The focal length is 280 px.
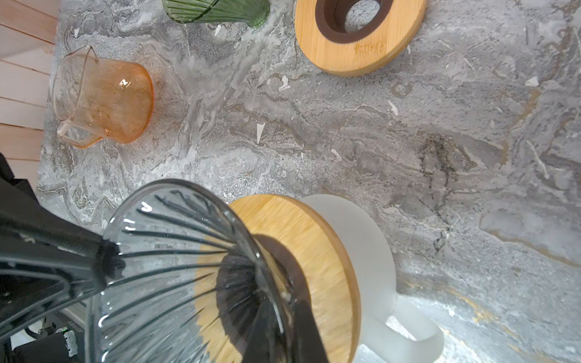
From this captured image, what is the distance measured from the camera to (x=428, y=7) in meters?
0.199

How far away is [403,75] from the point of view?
0.681ft

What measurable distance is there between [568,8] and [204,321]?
10.25 inches

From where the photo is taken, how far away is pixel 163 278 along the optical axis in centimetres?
14.0

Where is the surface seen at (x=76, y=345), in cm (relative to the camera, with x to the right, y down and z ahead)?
(-30.6, 21.8, 41.6)

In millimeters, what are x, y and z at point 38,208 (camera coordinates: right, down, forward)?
(-118, 11, 130)

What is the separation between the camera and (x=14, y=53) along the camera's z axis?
0.560 metres

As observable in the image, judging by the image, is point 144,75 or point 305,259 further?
point 144,75

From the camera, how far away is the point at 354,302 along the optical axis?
0.129 metres

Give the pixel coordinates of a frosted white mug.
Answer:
(362,241)

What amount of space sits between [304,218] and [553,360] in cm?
16.0

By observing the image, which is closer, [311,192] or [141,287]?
[141,287]

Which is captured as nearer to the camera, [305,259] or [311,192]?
[305,259]

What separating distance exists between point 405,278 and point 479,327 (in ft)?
0.154

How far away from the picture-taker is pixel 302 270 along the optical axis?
0.136m

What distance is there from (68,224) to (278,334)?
11.3 cm

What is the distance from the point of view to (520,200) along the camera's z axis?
17.5cm

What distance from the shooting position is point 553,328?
0.552 feet
